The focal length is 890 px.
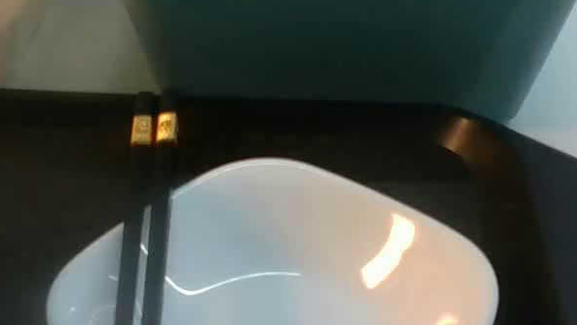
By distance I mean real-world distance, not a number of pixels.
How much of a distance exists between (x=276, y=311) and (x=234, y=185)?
0.05 m

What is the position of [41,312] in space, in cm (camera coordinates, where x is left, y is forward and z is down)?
(8.9, 32.3, 5.4)

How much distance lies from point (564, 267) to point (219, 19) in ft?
0.57

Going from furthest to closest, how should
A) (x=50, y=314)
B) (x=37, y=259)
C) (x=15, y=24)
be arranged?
1. (x=15, y=24)
2. (x=37, y=259)
3. (x=50, y=314)

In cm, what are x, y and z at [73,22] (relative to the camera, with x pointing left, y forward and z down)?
(11.9, 50.5, -7.7)

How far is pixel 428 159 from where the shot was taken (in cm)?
39.5

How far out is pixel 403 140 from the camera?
0.40m

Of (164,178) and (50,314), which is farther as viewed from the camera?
(164,178)

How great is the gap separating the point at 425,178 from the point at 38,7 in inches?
8.74

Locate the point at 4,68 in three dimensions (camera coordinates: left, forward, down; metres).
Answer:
(0.137, 0.440, -0.045)

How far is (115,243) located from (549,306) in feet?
0.49

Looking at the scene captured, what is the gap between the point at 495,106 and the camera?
412 mm

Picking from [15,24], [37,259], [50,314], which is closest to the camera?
[50,314]

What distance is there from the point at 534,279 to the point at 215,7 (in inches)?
6.64

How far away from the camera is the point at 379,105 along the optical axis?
1.352ft

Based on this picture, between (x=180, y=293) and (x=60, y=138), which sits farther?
(x=60, y=138)

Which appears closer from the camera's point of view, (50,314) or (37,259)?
(50,314)

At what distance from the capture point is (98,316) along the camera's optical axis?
0.28 metres

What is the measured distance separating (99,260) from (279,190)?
7.2 cm

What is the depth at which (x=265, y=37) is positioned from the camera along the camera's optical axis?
385 mm

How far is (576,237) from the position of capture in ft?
1.05

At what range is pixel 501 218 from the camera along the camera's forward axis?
35.1cm

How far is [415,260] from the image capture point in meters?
0.31
